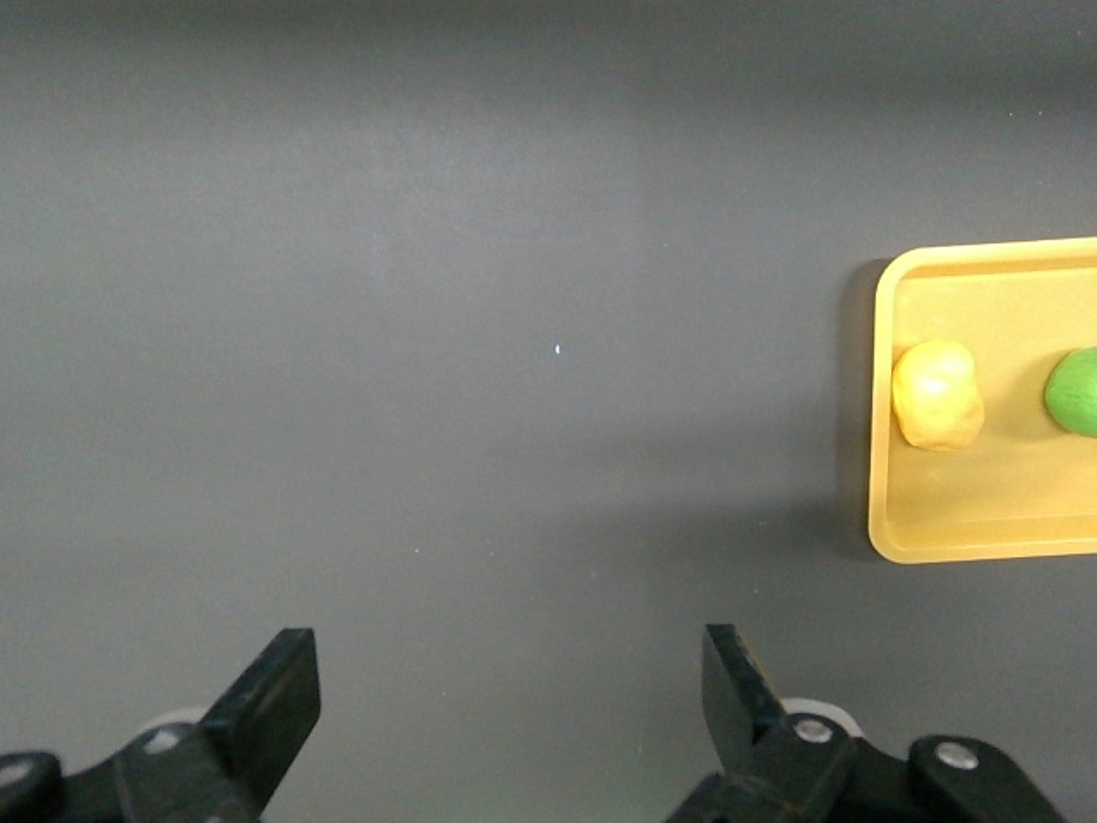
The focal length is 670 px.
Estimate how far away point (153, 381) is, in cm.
56.9
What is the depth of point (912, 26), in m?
0.511
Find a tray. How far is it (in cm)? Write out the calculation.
Pixel: (1012, 496)
Edge pixels: (983, 246), (983, 558)
Size in pixels = 558 - 246 = 312 px
Physical size ≈ 26.1 cm
Depth = focal length * physical size / size in pixels = 670 * 26.1 / 312 = 56.0 cm
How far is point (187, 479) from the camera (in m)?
0.585
